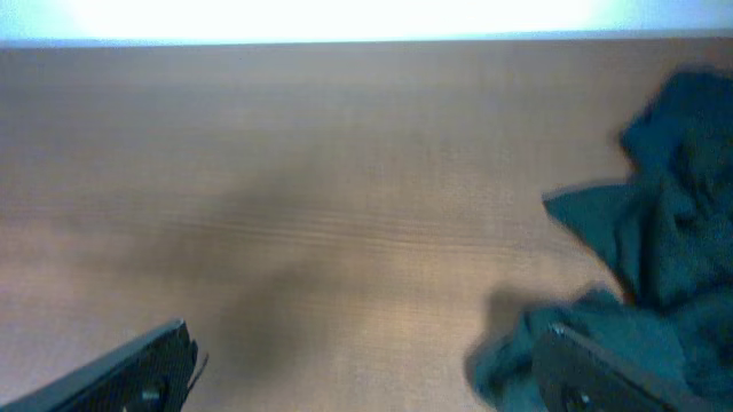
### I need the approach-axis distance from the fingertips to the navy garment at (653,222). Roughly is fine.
roughly 22 centimetres

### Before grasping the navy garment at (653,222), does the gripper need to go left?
no

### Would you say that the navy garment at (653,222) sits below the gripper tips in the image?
no

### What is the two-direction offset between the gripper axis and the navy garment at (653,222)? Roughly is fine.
right by 26 centimetres, down by 8 centimetres

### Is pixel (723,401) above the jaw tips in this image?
no

